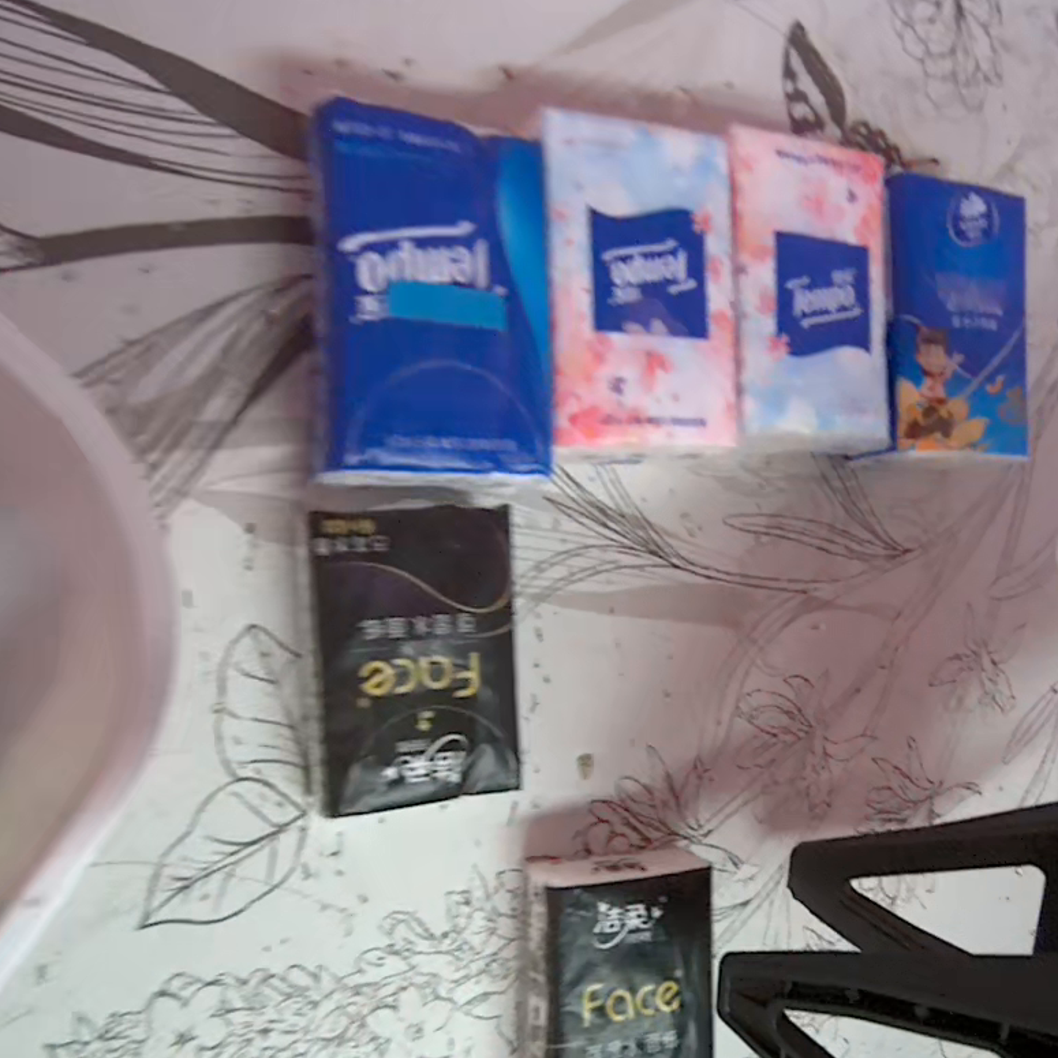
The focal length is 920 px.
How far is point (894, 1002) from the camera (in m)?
0.182
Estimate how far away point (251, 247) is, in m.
0.207
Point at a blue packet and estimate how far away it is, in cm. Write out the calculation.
Pixel: (436, 231)
Endpoints: (318, 291), (546, 289)
Size in pixels = √((546 - 318)² + (291 - 289)²) = 228 px
Actual size ≈ 5.0 cm
Distance = focal length × actual size / size in pixels = 920 × 5.0 / 228 = 20.2 cm
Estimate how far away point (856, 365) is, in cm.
24.2
